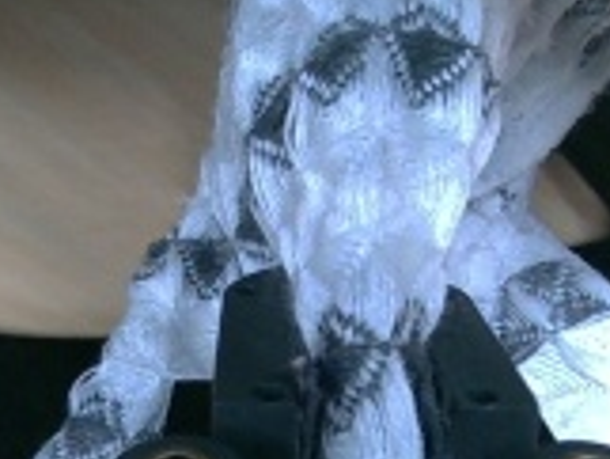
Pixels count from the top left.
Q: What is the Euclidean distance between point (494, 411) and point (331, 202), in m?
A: Roughly 0.025 metres.
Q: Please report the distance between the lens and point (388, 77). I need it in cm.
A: About 8.1 centimetres.
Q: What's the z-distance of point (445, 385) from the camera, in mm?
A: Roughly 77 millimetres.
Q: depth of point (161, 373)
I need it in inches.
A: About 3.6 inches.
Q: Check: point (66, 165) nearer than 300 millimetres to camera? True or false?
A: True.
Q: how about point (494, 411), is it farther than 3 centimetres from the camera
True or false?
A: True.
